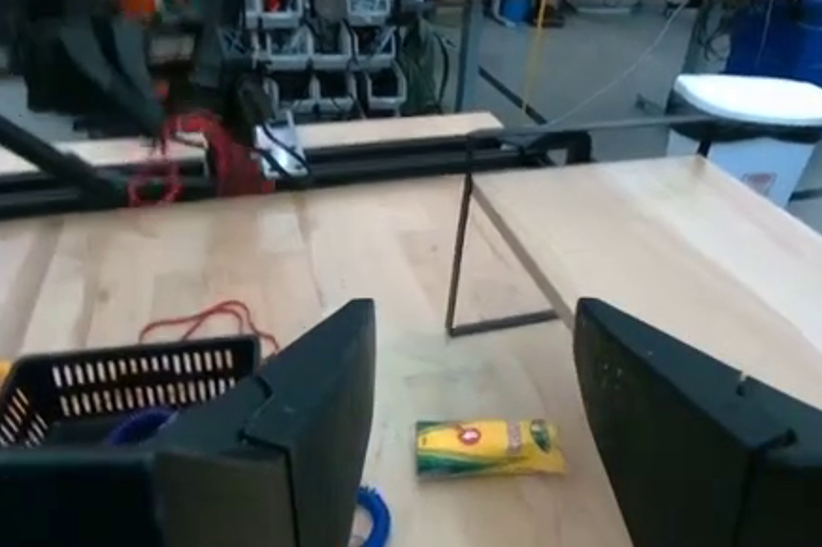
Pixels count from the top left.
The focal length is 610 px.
Q1. In the wrist camera image, what side-to-side and up-down translation aligns the tool tip with the black basket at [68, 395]? Answer in mm.
A1. 244 mm to the left, 200 mm down

Q2. How far forward of the tool tip is the yellow packet, along the tool axis? Answer in mm.
A2. 217 mm

Q3. How should the TCP move vertically in its camera image, up or down, to point straight at the yellow packet?
A3. Down

Q4. How far forward until the jaws are level with the black basket? Answer in mm.
A4. 244 mm

